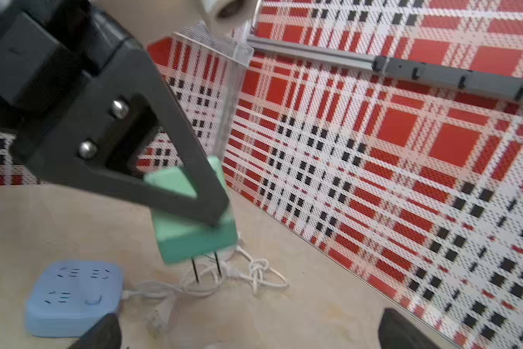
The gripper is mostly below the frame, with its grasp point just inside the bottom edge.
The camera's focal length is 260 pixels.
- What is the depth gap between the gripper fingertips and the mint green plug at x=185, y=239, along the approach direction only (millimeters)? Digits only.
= 40
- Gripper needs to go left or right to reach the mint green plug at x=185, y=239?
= left
